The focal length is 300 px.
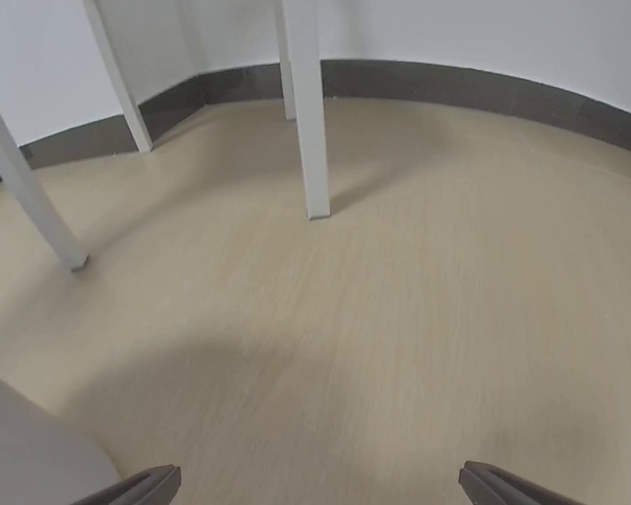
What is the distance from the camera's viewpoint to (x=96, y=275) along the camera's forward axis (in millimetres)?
340

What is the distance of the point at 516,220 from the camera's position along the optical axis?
346 millimetres

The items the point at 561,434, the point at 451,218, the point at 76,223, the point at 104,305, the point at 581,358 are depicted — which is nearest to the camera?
the point at 561,434

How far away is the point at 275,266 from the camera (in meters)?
0.314

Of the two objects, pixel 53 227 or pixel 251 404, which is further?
pixel 53 227

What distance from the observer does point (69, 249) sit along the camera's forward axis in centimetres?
33.8

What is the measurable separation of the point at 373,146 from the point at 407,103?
27.4cm

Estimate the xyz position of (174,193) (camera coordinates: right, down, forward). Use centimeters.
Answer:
(-22.1, -9.9, 46.2)

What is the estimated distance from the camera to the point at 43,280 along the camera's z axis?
1.155 ft

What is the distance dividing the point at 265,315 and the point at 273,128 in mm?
466

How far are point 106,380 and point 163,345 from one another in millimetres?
65

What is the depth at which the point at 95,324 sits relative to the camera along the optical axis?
27.9cm

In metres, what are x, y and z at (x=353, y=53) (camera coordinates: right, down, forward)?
(0.086, -0.466, 0.666)

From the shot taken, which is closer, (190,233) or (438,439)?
(438,439)

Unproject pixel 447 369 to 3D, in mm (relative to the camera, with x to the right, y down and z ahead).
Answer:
(104, 88, 213)

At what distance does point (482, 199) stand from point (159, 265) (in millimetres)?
415

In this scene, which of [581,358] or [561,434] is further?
[581,358]

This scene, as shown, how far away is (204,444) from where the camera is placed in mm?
185

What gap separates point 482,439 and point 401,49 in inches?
29.57

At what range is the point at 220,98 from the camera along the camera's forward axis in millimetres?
815

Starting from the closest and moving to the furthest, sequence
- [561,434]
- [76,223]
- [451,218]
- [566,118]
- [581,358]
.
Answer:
[561,434], [581,358], [451,218], [76,223], [566,118]

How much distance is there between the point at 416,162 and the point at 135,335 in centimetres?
44.1

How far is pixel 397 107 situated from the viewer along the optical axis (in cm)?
66.5
